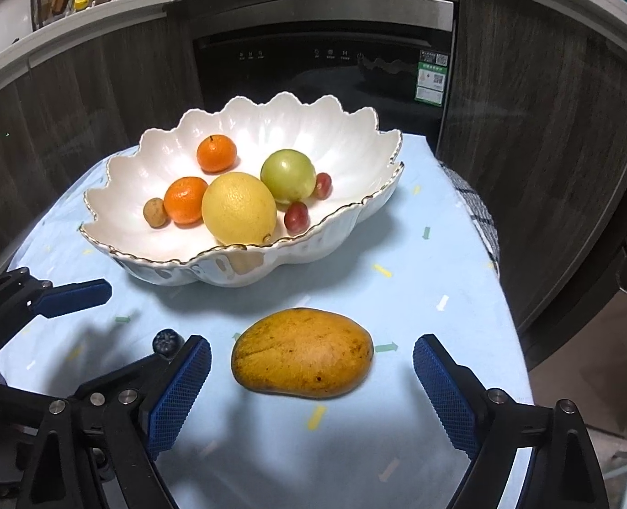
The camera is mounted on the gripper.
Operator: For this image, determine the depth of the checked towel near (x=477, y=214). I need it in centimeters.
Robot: 25.0
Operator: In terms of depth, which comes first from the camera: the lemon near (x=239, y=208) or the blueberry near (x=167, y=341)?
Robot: blueberry
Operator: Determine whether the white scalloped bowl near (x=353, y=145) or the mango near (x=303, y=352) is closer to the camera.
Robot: mango
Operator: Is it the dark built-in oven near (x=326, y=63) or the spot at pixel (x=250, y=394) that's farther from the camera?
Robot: dark built-in oven near (x=326, y=63)
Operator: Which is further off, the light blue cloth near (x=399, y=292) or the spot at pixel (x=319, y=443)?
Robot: light blue cloth near (x=399, y=292)
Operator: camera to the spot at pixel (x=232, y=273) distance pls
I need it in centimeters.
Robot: 14.7
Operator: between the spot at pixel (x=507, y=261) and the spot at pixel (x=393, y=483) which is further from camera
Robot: spot at pixel (x=507, y=261)
